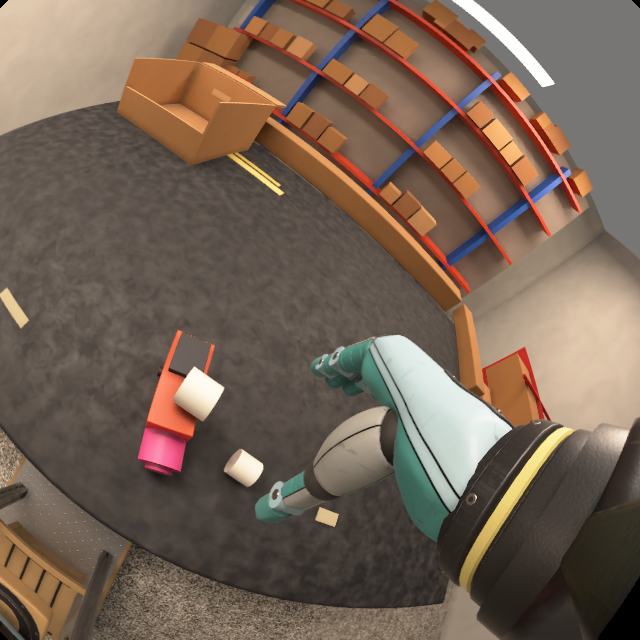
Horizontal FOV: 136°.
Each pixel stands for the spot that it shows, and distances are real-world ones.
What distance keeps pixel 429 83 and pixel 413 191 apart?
1204 mm

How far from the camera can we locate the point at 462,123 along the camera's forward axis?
75.28 inches

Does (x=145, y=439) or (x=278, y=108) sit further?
(x=278, y=108)

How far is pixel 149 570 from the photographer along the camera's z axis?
65.1 cm

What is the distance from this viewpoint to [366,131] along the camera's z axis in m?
2.29

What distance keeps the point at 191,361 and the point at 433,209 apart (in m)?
2.91

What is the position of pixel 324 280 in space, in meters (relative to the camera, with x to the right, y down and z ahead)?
(0.019, -0.164, 1.107)

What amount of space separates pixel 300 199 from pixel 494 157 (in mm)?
2216

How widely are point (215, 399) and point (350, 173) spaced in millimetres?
2878

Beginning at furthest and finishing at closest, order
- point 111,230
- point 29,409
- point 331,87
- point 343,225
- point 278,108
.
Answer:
point 278,108
point 331,87
point 343,225
point 111,230
point 29,409

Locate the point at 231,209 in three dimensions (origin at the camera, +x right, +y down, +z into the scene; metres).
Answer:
(-0.354, -0.442, 0.977)

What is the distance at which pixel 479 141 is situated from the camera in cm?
196.4

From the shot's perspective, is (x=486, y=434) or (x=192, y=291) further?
(x=192, y=291)

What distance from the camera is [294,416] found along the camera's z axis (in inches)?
28.01

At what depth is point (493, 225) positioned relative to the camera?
2.36 m

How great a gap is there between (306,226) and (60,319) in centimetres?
108.1

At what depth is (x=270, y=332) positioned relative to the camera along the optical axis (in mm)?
808

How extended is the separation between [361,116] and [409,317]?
2.22 meters

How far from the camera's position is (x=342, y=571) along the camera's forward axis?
515 mm

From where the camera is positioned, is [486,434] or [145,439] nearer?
[486,434]

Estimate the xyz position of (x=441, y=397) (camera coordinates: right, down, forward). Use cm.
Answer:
(4.1, 2.6, 8.1)

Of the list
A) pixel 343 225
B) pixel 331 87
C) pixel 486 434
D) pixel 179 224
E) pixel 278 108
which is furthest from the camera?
pixel 278 108

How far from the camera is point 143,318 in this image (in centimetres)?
57.6
